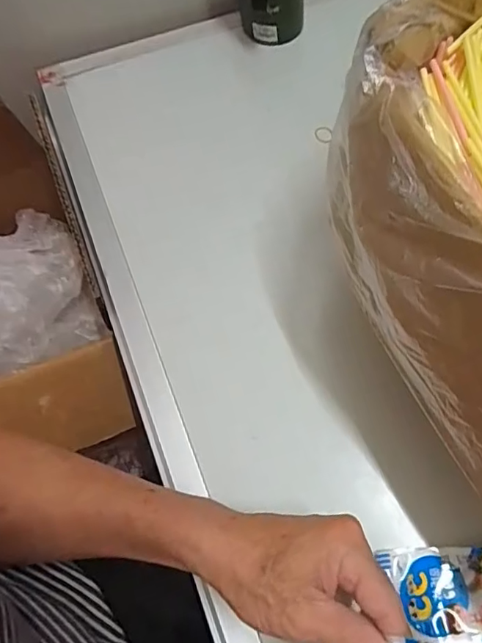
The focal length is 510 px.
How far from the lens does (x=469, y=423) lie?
26.9cm

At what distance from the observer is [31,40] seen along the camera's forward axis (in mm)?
501

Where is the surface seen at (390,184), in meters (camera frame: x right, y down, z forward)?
(0.079, -0.070, 0.256)

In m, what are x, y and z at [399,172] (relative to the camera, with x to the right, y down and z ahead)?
(0.084, -0.076, 0.256)

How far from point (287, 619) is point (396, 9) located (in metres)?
0.33

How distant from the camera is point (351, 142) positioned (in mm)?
283

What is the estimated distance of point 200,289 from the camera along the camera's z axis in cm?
62.6

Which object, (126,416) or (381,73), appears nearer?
(381,73)

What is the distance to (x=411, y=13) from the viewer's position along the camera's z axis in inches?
10.46

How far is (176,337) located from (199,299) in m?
0.06

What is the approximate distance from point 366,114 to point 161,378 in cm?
44.6

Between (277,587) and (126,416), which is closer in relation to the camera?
(277,587)

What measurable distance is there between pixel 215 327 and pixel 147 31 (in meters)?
0.35

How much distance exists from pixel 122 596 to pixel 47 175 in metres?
0.51

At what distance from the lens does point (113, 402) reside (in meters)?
0.68

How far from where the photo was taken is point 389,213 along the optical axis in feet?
0.86

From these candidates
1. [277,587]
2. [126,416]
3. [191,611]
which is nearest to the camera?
[277,587]

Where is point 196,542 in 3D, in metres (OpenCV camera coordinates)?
(-0.023, 0.132, 0.302)

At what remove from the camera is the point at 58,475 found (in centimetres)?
35.0

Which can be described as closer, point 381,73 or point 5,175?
point 381,73

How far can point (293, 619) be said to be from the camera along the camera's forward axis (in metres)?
0.27

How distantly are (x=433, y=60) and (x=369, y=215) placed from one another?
3.95 inches

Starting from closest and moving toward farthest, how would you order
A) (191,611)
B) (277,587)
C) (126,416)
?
(277,587), (191,611), (126,416)
